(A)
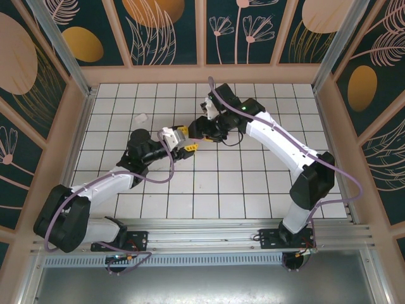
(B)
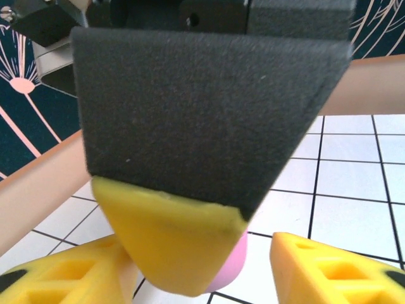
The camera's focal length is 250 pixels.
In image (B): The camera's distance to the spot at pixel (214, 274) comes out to 69 mm.
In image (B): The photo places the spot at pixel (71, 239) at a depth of 447 mm.
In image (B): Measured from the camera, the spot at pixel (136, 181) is 54 mm away.
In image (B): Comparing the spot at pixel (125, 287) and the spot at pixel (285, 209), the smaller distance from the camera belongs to the spot at pixel (125, 287).
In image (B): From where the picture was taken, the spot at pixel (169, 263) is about 71 mm away.
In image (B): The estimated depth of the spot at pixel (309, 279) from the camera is 61 mm.
